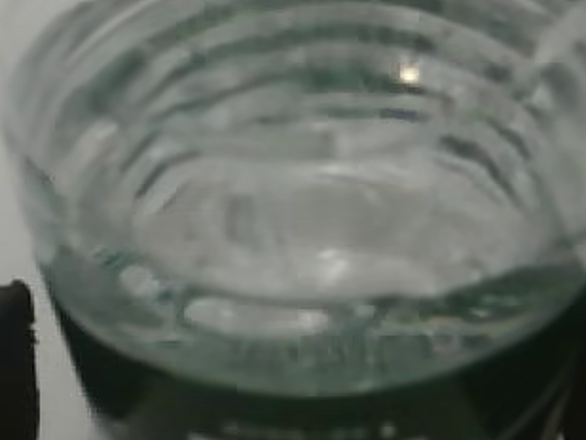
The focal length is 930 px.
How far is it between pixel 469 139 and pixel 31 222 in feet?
0.326

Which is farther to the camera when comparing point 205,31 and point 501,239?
point 205,31

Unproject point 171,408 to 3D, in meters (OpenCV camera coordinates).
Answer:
(-0.010, 0.016, 0.082)

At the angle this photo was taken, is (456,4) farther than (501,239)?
Yes

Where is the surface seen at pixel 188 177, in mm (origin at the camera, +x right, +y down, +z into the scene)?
(-23, -10, 208)

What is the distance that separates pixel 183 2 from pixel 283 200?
0.281 ft

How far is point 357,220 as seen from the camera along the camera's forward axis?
19.7cm

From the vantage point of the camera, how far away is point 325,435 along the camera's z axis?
8.0 centimetres

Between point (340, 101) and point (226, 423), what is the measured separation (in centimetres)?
15.6

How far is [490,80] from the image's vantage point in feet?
0.754

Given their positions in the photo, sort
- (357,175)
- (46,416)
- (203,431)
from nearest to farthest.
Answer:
(203,431)
(46,416)
(357,175)

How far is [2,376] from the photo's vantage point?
0.359 ft

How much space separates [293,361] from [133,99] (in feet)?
0.531

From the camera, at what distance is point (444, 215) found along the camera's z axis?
19.6 centimetres

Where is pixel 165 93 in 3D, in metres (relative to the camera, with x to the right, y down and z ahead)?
(-0.032, -0.031, 0.230)

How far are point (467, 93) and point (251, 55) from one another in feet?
0.189

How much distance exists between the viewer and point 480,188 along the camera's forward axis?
0.202 metres

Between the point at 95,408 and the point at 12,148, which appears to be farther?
the point at 12,148

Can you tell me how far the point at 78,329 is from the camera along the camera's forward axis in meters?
0.083

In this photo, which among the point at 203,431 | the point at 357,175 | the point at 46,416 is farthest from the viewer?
the point at 357,175

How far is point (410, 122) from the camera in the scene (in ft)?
0.725

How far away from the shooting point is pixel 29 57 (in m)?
0.241

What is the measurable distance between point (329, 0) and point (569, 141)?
8.7 cm
